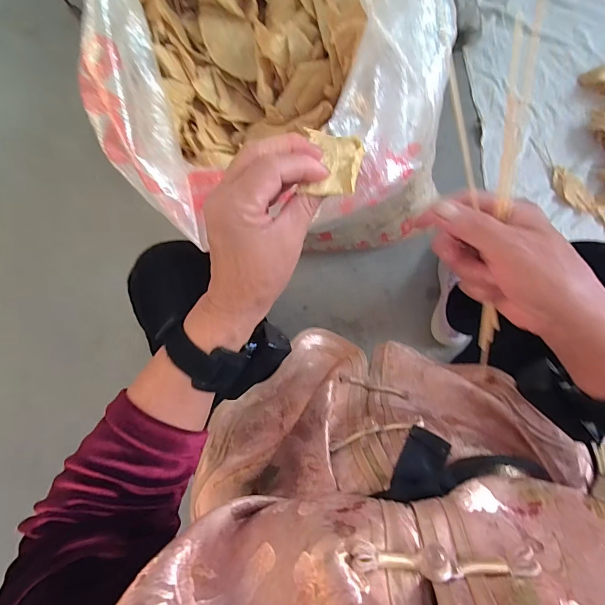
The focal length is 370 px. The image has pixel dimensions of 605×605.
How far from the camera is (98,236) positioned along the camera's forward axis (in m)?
1.042

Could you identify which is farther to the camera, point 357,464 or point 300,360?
point 300,360

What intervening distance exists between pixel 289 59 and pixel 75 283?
903 millimetres

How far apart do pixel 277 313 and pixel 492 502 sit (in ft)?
2.232

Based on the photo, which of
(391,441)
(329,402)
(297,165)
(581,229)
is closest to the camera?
(297,165)

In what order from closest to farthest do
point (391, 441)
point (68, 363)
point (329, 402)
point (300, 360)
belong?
point (391, 441)
point (329, 402)
point (300, 360)
point (68, 363)

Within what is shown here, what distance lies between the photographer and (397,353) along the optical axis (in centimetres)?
42.2

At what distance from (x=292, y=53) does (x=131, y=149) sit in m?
0.200

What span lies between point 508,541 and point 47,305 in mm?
1127

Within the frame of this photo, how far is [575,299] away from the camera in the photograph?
0.707 feet

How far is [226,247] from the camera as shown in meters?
0.235

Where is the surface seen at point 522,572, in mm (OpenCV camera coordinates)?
(92, 113, 153)

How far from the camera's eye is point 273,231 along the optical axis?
237 mm

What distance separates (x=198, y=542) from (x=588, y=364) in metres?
0.265

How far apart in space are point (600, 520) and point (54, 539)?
321 millimetres

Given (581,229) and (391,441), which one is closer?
(391,441)

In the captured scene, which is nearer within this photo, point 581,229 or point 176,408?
point 176,408

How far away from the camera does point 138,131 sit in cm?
33.4

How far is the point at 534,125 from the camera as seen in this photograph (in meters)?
0.852

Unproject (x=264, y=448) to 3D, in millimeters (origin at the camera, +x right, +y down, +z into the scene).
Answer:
(-41, 157, 404)

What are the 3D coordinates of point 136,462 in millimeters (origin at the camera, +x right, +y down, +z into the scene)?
(-114, 110, 261)

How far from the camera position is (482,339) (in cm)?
30.5

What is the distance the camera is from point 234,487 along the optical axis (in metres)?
0.377
